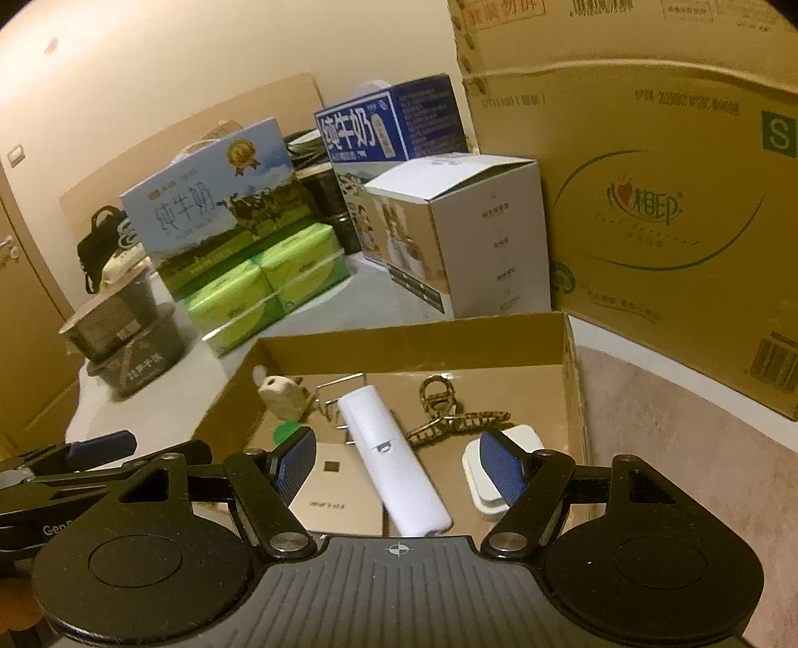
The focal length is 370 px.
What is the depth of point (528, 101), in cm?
27.4
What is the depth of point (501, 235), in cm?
32.0
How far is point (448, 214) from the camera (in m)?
0.284
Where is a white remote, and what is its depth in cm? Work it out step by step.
Location: (393, 468)
Edge pixels: (369, 477), (414, 452)
Apparent span = √((414 - 369)² + (477 - 452)²) = 51 px
Actual span ≈ 4.0 cm
Distance from the camera = focal length · actual span / apparent span = 370 · 4.0 / 51 = 29.0 cm
